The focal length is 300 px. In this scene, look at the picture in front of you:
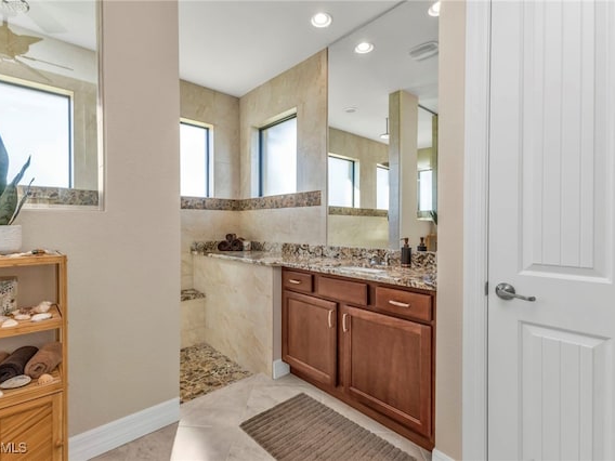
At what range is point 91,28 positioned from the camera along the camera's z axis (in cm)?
159

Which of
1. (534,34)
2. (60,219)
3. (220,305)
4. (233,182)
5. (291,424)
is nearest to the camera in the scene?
(534,34)

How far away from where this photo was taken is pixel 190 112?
135 inches

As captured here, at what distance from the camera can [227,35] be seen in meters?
2.59

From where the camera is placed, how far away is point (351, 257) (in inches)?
102

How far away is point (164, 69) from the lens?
1803mm

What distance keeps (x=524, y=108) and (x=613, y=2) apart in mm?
393

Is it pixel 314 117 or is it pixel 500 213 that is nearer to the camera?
pixel 500 213

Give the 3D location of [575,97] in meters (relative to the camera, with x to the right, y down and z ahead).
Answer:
(1.00, -0.50, 1.17)

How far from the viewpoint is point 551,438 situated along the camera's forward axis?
1.25 metres

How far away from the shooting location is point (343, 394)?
206 centimetres

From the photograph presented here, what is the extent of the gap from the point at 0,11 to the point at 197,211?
2277mm

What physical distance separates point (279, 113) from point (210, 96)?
979 millimetres

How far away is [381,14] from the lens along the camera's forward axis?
2321mm

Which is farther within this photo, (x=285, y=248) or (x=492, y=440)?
(x=285, y=248)

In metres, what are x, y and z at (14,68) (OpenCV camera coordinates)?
(-1.45, -0.80, 1.46)

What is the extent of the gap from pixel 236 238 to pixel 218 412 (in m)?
2.10

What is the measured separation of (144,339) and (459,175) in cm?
192

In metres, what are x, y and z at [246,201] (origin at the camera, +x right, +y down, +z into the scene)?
(-0.77, -0.36, 3.79)

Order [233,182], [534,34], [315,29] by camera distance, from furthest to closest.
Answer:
[233,182] → [315,29] → [534,34]

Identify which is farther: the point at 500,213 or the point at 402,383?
the point at 402,383

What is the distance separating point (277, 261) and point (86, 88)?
163cm

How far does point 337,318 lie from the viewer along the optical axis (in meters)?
2.06
